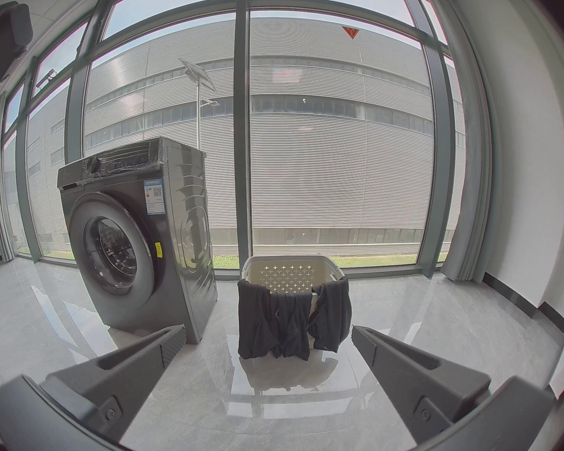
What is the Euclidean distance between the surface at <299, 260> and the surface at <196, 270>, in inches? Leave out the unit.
17.9
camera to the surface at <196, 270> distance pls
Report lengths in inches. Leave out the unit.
26.9
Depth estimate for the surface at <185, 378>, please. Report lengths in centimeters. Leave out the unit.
47.0
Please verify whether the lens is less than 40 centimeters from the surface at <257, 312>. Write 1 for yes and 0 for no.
0
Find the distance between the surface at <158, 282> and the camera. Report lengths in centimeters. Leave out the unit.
52.7
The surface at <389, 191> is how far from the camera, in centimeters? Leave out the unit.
119.7
